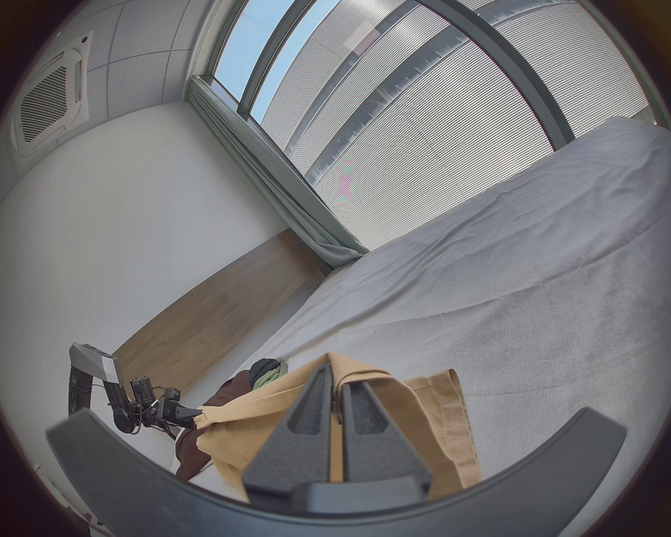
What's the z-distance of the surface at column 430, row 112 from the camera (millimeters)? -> It's about 635 mm away.
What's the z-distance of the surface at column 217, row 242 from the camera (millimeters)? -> It's about 1023 mm away.
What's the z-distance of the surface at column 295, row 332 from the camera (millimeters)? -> It's about 723 mm away.
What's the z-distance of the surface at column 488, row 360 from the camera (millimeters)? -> It's about 157 mm away.
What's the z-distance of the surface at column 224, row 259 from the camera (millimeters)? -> It's about 1013 mm away.
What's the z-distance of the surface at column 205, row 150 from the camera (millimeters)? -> It's about 1145 mm away.
